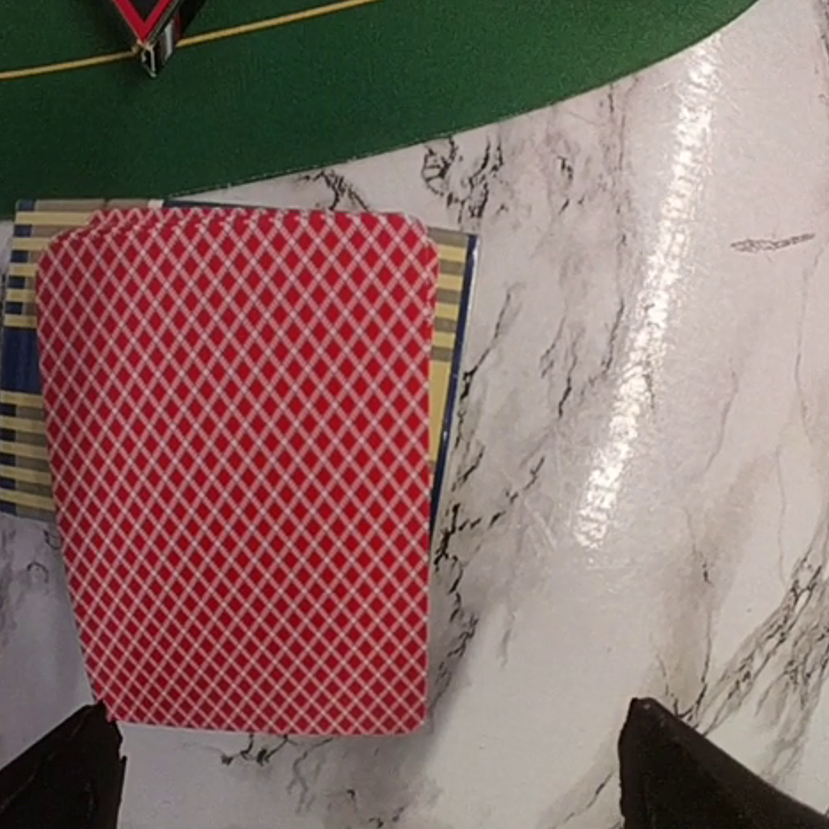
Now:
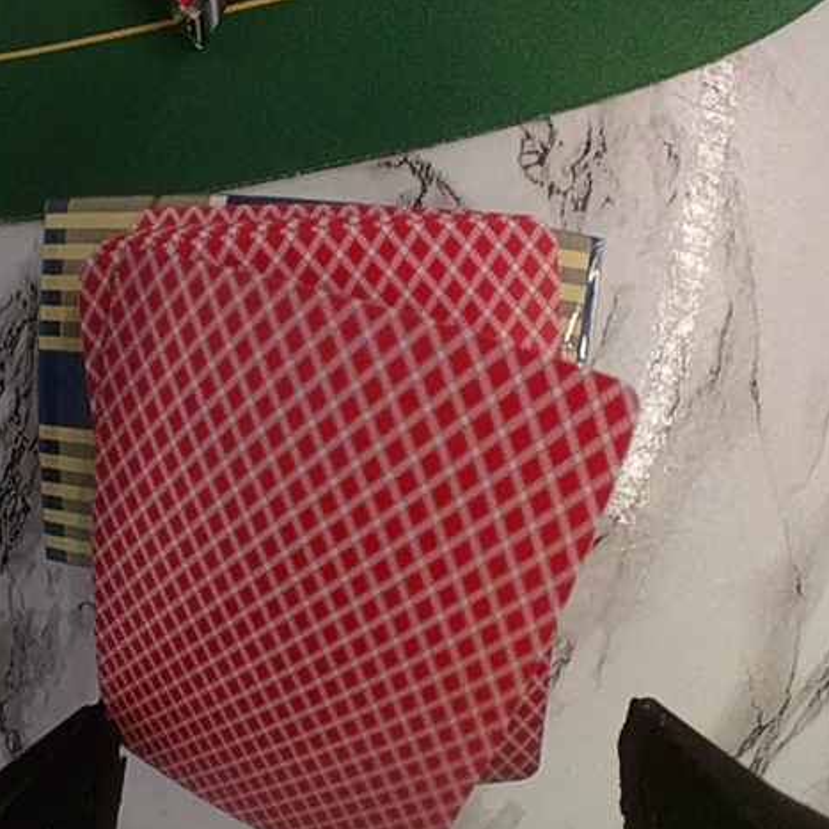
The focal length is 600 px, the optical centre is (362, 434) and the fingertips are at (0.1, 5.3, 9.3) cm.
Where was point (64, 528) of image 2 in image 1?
[16, 482]
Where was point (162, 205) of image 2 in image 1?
[110, 206]
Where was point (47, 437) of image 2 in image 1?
[5, 401]
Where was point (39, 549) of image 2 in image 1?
out of view
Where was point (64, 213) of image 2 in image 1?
[31, 212]
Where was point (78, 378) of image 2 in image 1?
[33, 350]
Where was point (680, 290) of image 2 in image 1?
[572, 288]
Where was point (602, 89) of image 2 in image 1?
[500, 110]
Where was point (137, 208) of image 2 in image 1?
[91, 209]
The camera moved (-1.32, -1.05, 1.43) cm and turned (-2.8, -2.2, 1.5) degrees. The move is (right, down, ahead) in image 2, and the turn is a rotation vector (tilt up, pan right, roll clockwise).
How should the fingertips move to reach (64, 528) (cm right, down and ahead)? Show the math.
In image 1: (16, 482)
Lens distortion: large, but it has little effect on this depth
With the camera's turn undone = (16, 482) rotated by (2.8, 2.2, -1.5) degrees = (48, 460)
Disparity in y = 460 - 528 = -68 px
Pixels from centre = 460 - 434 = 26 px
Depth = (focal length · move down - pixels from centre · move ahead) / disparity = (600 · (-1.05) - 26 · 1.43) / (-68) = (-630 - 37.18) / (-68) = -667.18 / (-68) = 9.8 cm
Right of the camera ≈ -5.4 cm
Down from the camera ≈ 1.7 cm
From the fingertips = (right, down, depth) - fingertips = (-5.4, 1.7, 9.8) - (0.1, 5.3, 9.3) = (-5.5, -3.6, 0.5) cm
Between the fingers? no
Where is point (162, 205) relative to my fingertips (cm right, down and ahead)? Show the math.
In image 1: (110, 206)
Lens distortion: too large to triangulate
Depth ≈ 8.6 cm
Right of the camera ≈ -3.1 cm
Down from the camera ≈ -3.6 cm
From the fingertips = (right, down, depth) - fingertips = (-3.1, -3.6, 8.6) - (0.1, 5.3, 9.3) = (-3.2, -8.9, -0.7) cm
Between the fingers? no
